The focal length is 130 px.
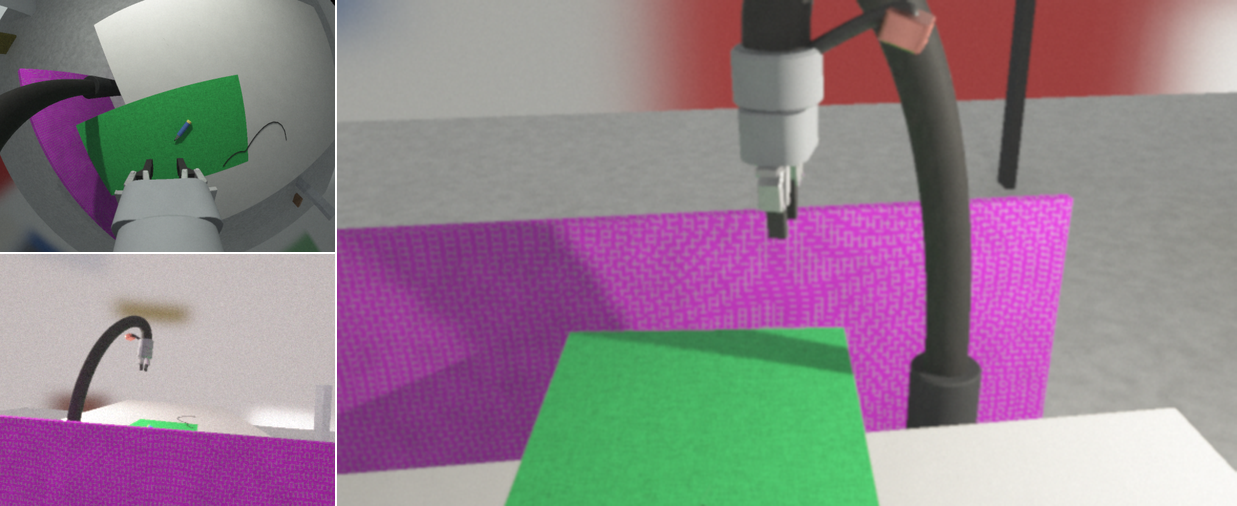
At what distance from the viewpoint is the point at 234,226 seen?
1.718m

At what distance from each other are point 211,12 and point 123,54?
38.6cm

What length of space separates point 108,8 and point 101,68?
2.379 feet

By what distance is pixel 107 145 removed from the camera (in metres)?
0.501

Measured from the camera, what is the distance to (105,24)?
1.251ft

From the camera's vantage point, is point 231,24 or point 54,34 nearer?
point 231,24

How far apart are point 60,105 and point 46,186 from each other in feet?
7.310

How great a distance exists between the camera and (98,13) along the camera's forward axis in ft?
3.109

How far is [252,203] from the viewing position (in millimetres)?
603

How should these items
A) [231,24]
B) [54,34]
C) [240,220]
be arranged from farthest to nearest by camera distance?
[240,220]
[54,34]
[231,24]

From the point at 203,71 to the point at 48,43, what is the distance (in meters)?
1.941

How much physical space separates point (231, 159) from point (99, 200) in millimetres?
671

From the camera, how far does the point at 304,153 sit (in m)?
0.531

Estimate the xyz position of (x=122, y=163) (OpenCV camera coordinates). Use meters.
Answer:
(-0.192, 0.155, 0.521)

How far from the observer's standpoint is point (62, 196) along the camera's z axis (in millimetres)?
1535

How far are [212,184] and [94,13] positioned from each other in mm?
1884

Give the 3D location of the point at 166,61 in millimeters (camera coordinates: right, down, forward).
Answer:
(-1, -223, 429)

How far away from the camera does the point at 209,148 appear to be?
507 millimetres

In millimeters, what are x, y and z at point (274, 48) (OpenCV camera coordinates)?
(492, -364, 398)

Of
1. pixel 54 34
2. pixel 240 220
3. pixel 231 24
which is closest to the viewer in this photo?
pixel 231 24

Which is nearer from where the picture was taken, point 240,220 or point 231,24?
point 231,24

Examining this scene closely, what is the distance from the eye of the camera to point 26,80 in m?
0.316

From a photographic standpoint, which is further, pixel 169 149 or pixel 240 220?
pixel 240 220
